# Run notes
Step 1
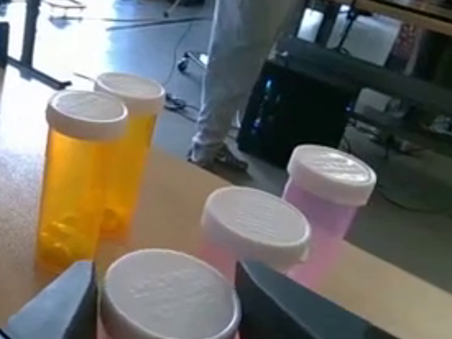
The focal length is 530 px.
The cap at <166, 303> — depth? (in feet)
0.3 ft
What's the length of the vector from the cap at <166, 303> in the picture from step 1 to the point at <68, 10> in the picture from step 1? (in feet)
15.2 ft
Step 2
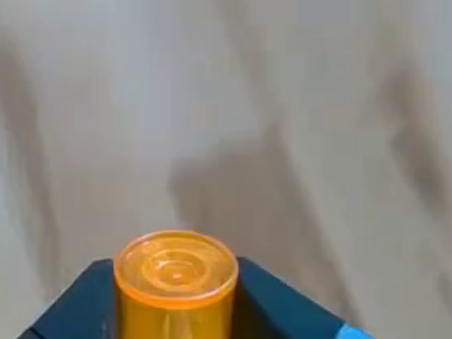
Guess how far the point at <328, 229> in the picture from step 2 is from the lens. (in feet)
0.6 ft
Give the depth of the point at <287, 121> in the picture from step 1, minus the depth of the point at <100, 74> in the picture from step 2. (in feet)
8.5 ft
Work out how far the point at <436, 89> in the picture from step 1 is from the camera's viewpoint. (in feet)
9.1 ft
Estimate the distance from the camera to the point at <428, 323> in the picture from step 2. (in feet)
0.6 ft
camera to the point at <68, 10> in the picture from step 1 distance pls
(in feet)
14.2 ft
